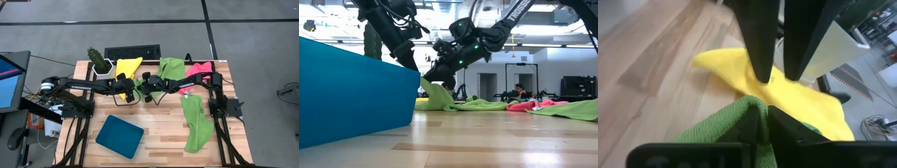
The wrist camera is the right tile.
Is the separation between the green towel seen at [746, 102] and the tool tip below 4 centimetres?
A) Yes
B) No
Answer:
A
